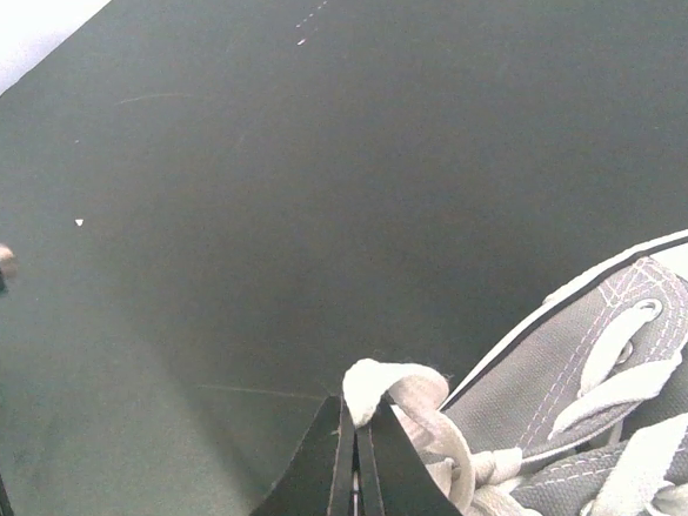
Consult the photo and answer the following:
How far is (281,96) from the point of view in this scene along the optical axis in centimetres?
30.8

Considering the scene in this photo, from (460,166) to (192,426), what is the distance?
0.18 meters

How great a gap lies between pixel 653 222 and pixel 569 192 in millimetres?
35

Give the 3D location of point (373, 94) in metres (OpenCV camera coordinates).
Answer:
(0.018, -0.099, 0.280)

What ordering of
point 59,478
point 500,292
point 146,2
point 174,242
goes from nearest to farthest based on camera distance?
point 500,292 → point 59,478 → point 174,242 → point 146,2

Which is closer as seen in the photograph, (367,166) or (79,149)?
(367,166)

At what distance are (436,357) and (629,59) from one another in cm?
18.1

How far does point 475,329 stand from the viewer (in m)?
0.19

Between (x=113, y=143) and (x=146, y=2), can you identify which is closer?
(x=113, y=143)

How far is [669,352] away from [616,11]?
0.693ft

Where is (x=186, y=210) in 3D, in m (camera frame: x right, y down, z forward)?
(-0.099, -0.029, 0.287)

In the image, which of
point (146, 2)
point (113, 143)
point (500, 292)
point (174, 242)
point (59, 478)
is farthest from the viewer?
point (146, 2)

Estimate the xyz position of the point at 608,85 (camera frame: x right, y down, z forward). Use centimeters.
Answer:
(13.2, -8.6, 22.8)

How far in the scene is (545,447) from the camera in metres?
0.12

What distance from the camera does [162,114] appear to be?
0.35 meters

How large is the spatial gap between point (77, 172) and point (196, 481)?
261 mm

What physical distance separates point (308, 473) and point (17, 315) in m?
0.31

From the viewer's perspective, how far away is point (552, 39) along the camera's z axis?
0.833 feet

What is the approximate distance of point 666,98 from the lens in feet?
0.70

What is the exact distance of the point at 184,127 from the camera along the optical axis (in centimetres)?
32.9

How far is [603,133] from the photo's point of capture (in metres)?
0.22

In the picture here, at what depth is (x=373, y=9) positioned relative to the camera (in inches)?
12.61
